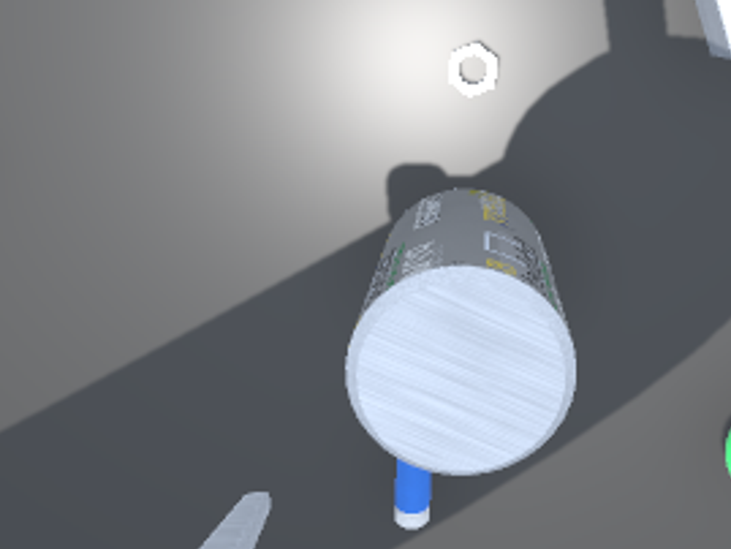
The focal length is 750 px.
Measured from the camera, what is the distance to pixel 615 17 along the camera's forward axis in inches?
11.52

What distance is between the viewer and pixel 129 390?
0.39 m

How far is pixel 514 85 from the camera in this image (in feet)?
1.01

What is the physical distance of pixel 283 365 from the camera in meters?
0.37

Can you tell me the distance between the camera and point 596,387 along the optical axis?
35.1 cm
